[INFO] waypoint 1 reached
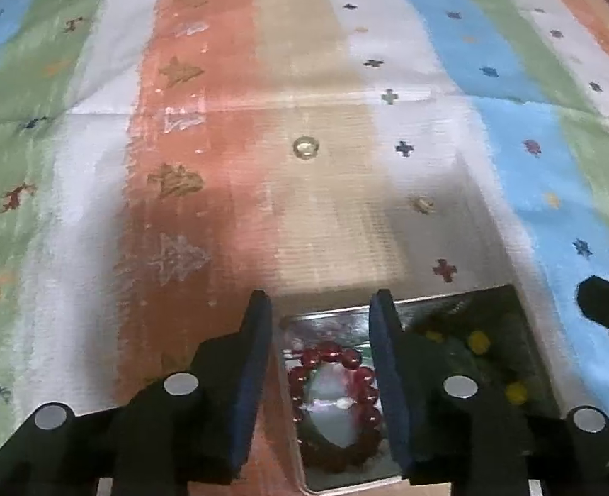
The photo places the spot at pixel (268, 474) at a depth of 230 millimeters.
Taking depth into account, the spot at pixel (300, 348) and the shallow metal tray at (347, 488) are 99 millimeters apart.
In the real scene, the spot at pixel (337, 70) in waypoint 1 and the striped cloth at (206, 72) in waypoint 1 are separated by 129 millimeters, point to point.
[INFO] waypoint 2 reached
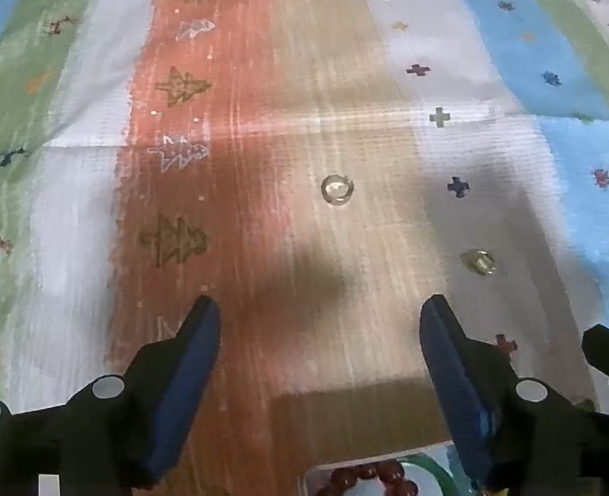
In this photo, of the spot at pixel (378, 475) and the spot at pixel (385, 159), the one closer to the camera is the spot at pixel (378, 475).
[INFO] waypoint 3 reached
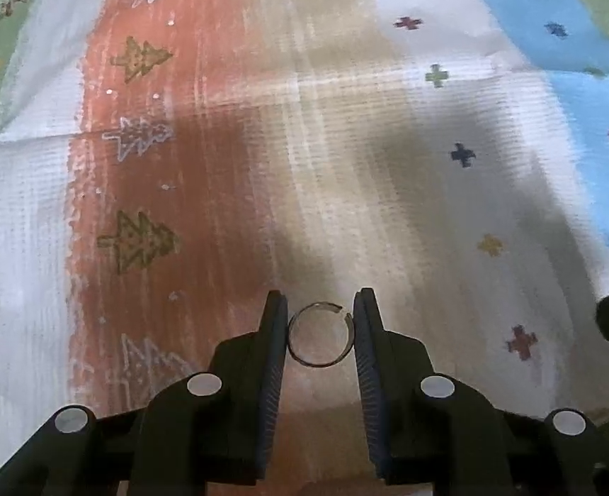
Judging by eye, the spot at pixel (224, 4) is 284 millimeters from the camera.
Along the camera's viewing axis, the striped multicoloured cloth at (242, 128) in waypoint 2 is 302 millimeters out.
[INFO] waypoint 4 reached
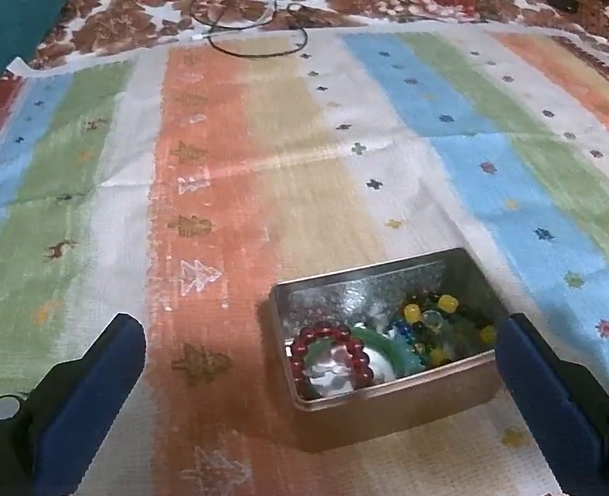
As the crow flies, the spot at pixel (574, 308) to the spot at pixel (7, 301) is 512 millimeters.
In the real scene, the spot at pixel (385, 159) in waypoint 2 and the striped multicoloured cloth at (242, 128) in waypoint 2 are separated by 105 millimeters, point to point.
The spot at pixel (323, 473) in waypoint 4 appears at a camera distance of 248 millimeters.
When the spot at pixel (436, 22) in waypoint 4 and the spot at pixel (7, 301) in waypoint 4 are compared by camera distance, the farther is the spot at pixel (436, 22) in waypoint 4.
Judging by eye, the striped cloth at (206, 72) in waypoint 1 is 386 millimeters from the camera.
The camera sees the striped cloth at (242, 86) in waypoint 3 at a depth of 258 millimeters.
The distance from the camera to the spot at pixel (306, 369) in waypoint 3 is 206 millimeters.
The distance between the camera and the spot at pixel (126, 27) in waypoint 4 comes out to 802 millimeters.
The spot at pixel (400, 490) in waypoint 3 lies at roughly 182 millimeters from the camera.
